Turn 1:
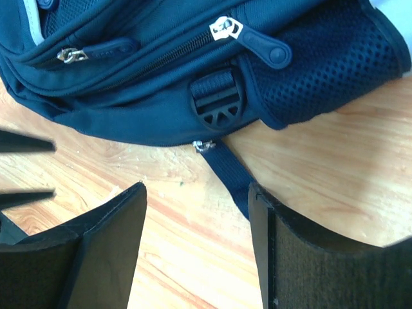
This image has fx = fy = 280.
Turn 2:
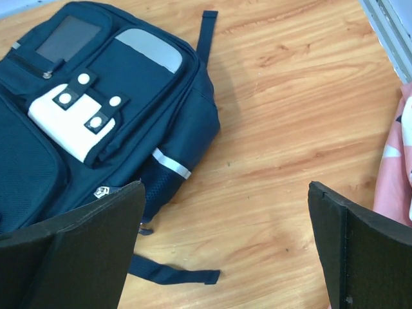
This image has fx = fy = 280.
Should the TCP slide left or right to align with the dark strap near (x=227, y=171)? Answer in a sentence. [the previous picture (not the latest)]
I'd say right.

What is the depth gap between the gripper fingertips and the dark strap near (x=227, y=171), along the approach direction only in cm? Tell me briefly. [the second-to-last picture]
5.3 centimetres in the pointing direction.

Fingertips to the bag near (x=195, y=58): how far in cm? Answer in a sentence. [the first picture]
I estimate 7.4 centimetres.

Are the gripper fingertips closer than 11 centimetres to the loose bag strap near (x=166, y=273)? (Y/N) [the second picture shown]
N.

